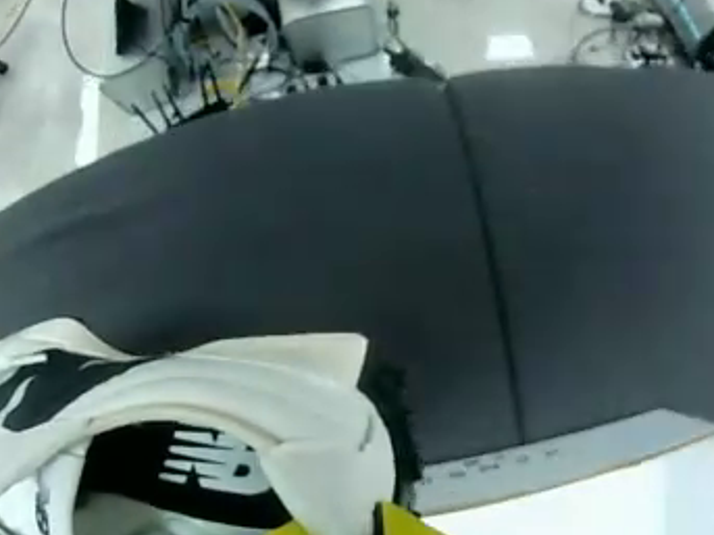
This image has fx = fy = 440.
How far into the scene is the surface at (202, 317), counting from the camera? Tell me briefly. The range from the camera to the surface at (202, 317) is 395 millimetres.
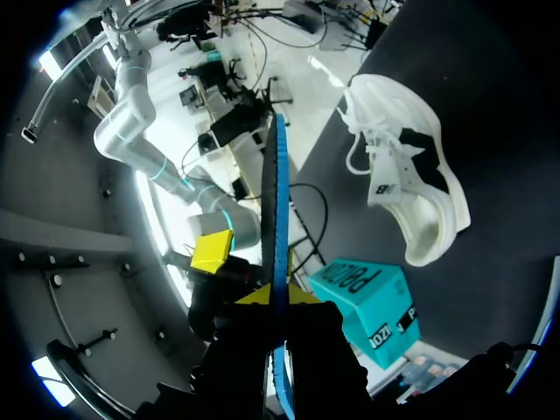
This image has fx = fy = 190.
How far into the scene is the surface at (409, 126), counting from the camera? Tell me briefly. The range from the camera to the surface at (409, 126) is 171 millimetres.
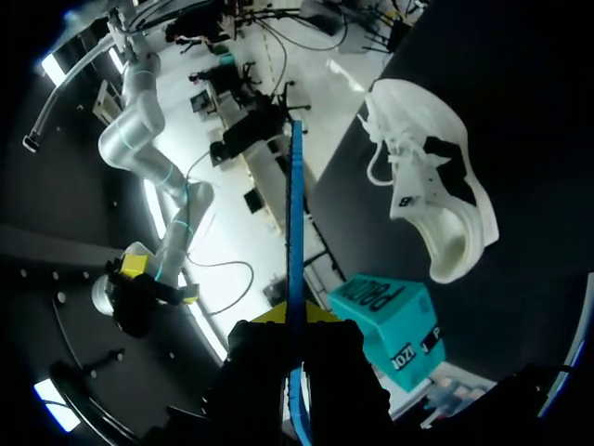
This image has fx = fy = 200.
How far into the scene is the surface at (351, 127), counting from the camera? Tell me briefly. The range from the camera to the surface at (351, 127) is 381 millimetres.
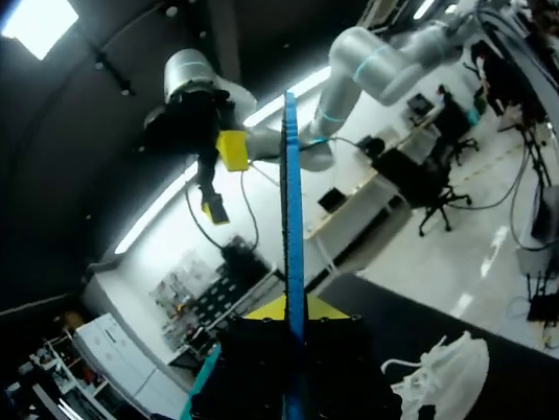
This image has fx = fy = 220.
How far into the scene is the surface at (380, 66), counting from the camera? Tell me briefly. The range from the camera to the surface at (380, 66) is 321 millimetres.
